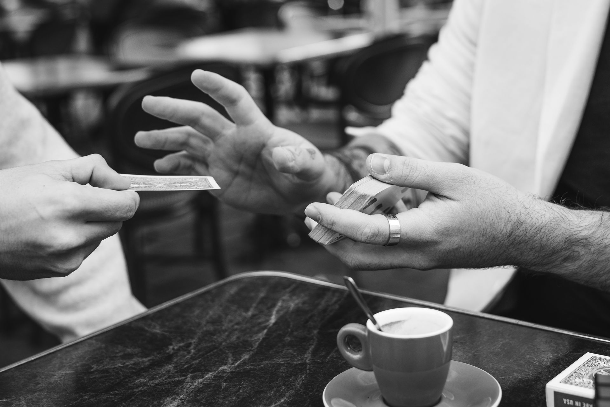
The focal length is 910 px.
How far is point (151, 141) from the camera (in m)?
0.954
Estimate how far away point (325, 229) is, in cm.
81.0
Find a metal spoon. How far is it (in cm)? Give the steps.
Position in the image: (360, 300)
Endpoints: (344, 276), (381, 331)
Size in the image = √((381 − 344)² + (331 − 276)²) = 66 px
True size ≈ 5.0 cm
Distance from the camera = focal length × true size ÷ size in the image = 910 × 5.0 ÷ 66 = 68.9 cm
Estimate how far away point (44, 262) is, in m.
0.749
